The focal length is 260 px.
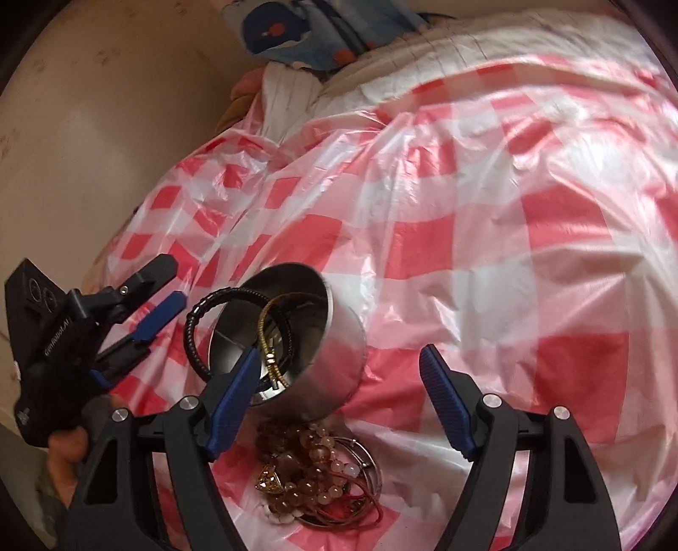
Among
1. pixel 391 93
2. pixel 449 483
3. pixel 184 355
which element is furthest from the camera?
pixel 391 93

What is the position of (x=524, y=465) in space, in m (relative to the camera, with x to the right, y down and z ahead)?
(0.089, 0.087, 0.079)

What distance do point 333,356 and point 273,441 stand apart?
0.081 metres

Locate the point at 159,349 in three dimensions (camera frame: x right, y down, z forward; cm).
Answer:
(-24.4, 8.8, 28.3)

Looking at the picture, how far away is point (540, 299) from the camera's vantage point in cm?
10.8

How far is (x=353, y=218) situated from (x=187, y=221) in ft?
0.997

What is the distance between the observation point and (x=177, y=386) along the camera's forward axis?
249 millimetres

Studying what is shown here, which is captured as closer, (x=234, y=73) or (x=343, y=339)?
(x=343, y=339)

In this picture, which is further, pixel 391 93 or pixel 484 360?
pixel 391 93

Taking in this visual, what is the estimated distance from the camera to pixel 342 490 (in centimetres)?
11.6

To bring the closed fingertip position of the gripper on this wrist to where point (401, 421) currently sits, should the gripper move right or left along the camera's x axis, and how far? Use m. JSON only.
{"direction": "right", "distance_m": 0.032}

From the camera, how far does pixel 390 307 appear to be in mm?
176

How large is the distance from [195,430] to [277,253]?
0.625ft

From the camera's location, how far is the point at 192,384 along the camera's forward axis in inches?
8.82

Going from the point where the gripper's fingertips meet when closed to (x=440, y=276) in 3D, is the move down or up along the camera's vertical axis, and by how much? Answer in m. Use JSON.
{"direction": "up", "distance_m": 0.042}

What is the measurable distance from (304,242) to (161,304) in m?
0.139

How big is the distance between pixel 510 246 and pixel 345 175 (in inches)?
7.00

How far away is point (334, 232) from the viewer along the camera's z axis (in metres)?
0.232

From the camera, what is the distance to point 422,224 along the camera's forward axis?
196 mm

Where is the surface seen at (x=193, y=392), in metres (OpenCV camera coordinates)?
(-0.154, 0.113, 0.225)

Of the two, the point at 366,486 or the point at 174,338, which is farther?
the point at 174,338

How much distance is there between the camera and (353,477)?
119 millimetres

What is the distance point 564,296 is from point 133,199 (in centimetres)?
97.4

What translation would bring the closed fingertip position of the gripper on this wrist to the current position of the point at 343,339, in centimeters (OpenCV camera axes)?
(0.1, -0.7, 0.7)

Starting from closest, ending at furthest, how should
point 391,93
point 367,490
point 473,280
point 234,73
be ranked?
point 367,490, point 473,280, point 391,93, point 234,73

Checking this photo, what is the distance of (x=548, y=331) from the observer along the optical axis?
0.321 feet

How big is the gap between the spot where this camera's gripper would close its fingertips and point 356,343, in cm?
2.2
